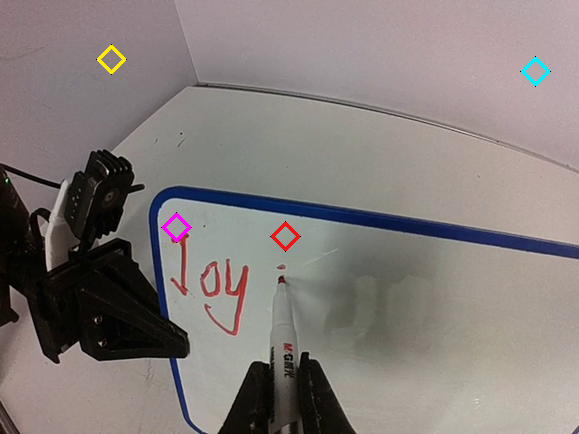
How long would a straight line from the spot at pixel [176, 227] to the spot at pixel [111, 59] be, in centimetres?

55.5 centimeters

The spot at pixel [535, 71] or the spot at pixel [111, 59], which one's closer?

The spot at pixel [535, 71]

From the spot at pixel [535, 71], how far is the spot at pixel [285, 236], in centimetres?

50.1 centimeters

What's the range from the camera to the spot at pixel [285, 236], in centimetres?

13.4 centimeters

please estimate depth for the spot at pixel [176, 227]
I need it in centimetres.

15.0 centimeters

